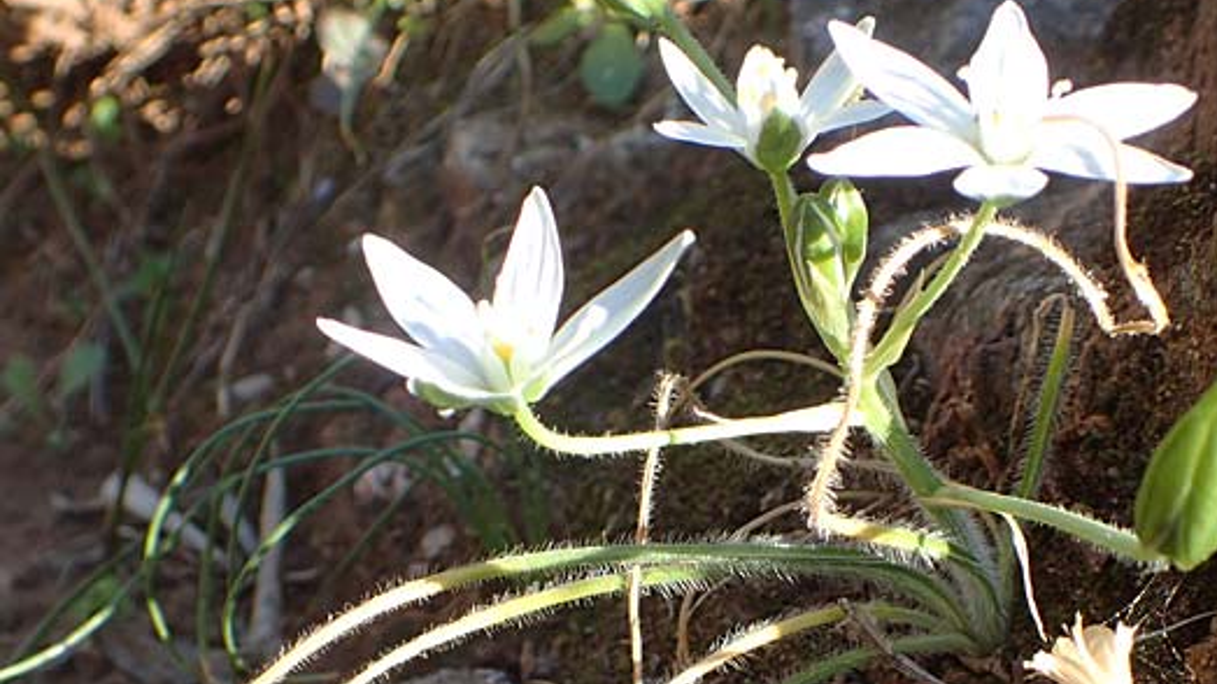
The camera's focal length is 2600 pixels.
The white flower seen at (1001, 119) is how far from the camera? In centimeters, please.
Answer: approx. 20.8 cm
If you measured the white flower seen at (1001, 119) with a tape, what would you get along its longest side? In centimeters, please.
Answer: approx. 2.9 cm
